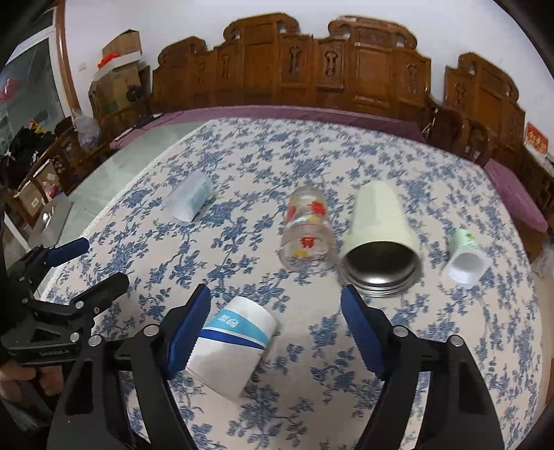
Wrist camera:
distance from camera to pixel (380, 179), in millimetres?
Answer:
Approximately 382 millimetres.
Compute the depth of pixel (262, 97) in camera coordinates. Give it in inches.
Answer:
45.9 inches.
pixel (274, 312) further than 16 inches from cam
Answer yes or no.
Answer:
No
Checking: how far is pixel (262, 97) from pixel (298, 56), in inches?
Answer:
Roughly 14.5 inches.
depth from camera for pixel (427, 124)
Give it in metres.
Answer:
Maybe 0.825 metres.
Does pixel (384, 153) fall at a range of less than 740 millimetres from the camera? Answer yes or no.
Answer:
Yes
